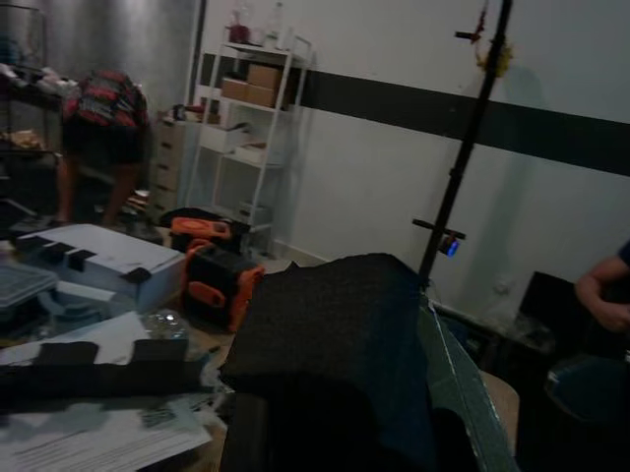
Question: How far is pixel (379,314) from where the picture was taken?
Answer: Its depth is about 0.064 metres.

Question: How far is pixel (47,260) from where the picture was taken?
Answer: Its depth is about 0.477 metres.

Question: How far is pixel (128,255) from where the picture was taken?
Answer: Its depth is about 0.513 metres.

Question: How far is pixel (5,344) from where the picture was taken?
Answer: Its depth is about 0.365 metres.

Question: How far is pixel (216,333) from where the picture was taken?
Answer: Its depth is about 0.482 metres.

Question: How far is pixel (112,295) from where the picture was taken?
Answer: Its depth is about 0.451 metres.

